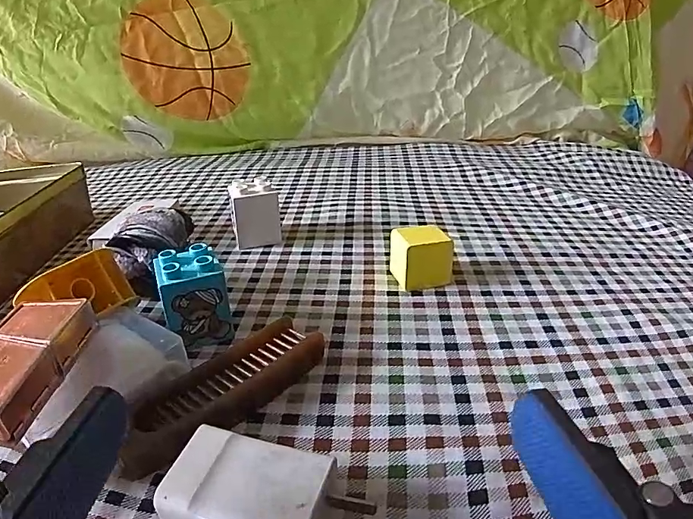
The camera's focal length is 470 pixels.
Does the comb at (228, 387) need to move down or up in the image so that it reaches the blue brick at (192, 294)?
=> Up.
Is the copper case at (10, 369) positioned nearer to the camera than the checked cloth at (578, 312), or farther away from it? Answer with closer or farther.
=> Closer.
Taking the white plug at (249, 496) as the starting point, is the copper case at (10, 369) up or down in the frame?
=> Up.
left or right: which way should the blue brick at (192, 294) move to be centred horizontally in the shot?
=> Right.
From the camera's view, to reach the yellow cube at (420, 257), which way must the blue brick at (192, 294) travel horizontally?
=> Right.
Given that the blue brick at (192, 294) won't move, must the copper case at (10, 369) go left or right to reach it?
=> Right.
